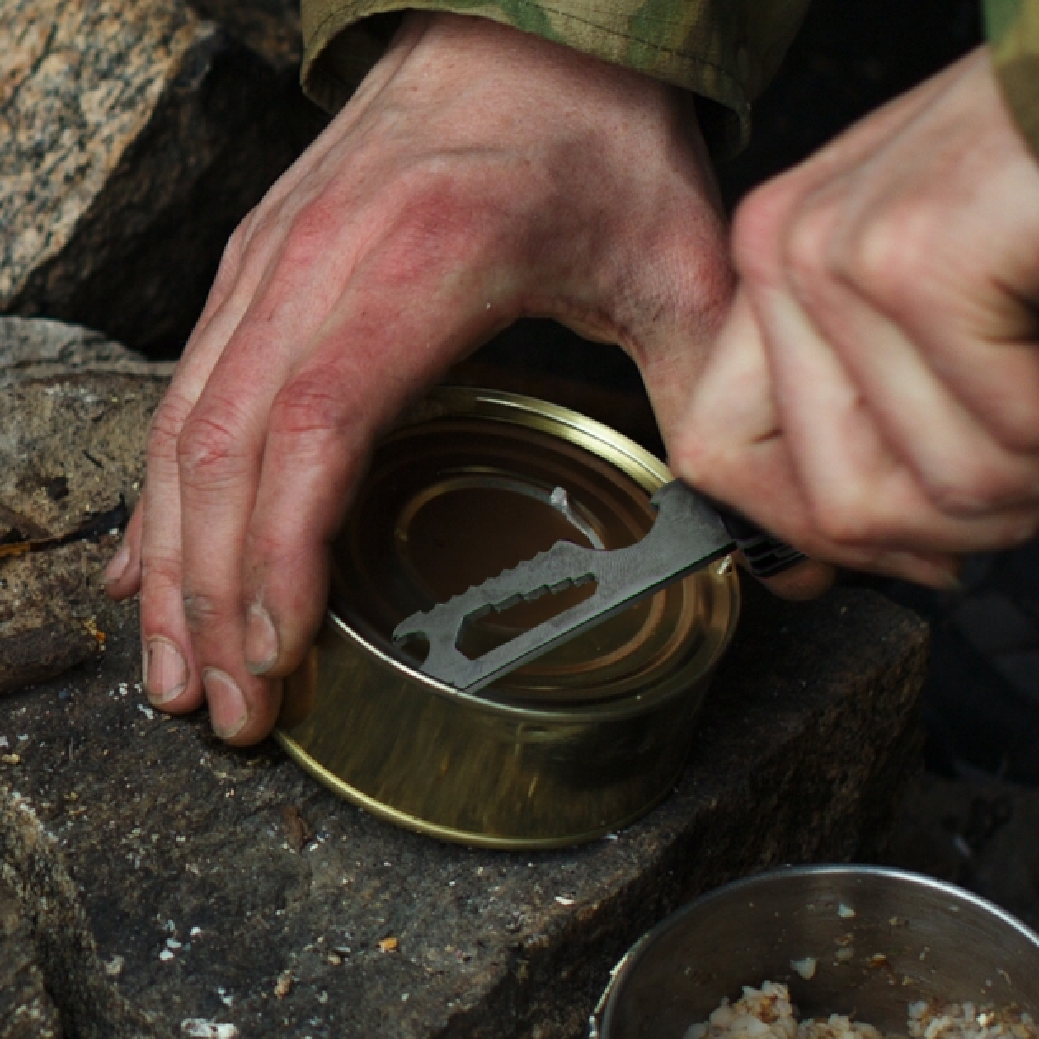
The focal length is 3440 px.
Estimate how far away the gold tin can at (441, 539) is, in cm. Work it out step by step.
Edge pixels: (592, 418), (429, 835)
Real span ≈ 10.5 cm
Span in the image = √((592 − 429)² + (835 − 418)²) = 448 px
Distance = focal length × real span ÷ span in the image = 3440 × 10.5 ÷ 448 = 80.6 cm
